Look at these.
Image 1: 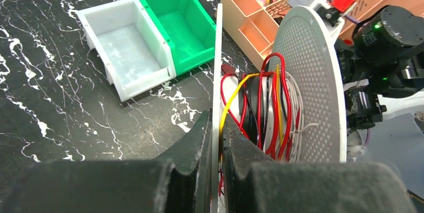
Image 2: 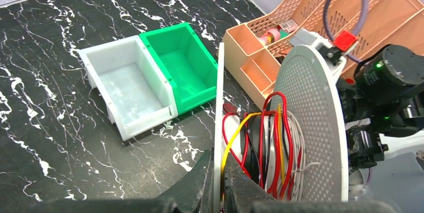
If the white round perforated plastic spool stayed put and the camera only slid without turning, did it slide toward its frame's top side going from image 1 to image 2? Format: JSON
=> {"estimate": "yes"}
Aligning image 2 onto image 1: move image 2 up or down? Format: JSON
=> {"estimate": "up"}
